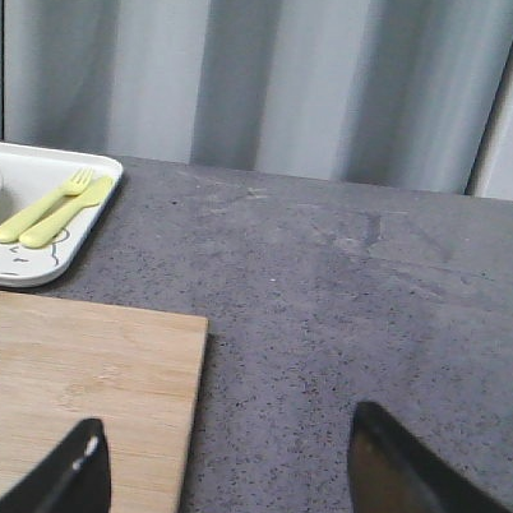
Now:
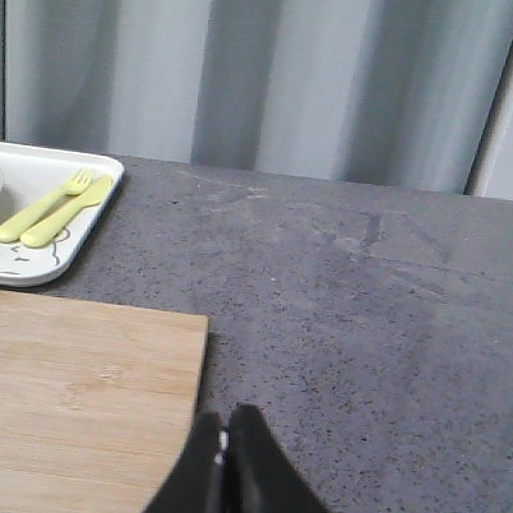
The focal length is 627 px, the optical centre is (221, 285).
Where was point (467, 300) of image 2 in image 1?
[468, 301]
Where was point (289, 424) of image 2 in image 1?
[288, 425]
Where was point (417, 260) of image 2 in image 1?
[418, 261]
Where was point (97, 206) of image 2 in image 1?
[96, 206]
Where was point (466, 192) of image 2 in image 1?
[466, 192]
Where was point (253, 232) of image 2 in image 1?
[253, 233]
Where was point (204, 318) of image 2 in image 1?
[204, 319]
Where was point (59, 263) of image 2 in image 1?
[58, 264]
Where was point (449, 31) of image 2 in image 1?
[449, 31]
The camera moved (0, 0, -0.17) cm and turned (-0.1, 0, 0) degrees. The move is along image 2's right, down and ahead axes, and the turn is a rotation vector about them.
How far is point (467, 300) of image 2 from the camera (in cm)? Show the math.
Same point in image 1: (468, 301)
Lens distortion: small
With the camera's turn undone = (468, 301) rotated by (0.1, 0, 0) degrees = (468, 300)
Parallax in x = 468 - 467 = 1 px, too small to triangulate
Depth by eye ≈ 52.5 cm
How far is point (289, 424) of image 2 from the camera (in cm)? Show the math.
Same point in image 1: (288, 425)
Lens distortion: small
With the camera's turn undone = (288, 425) rotated by (0.1, 0, 0) degrees = (288, 424)
Parallax in x = 288 - 289 = -1 px, too small to triangulate
Depth by eye ≈ 37.6 cm
